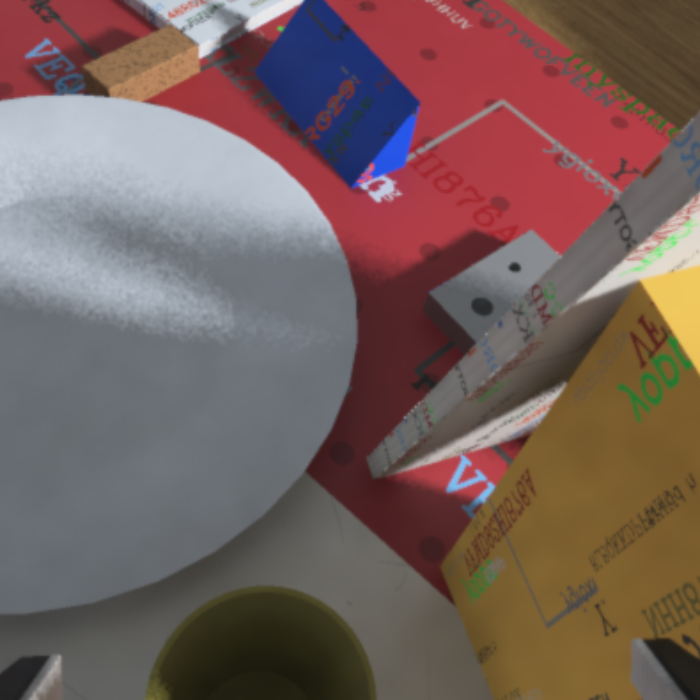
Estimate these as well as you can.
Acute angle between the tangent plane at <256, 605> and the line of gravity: 2°
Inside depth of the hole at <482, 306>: 0.3 inches
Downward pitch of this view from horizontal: 58°
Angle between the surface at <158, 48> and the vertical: 90°
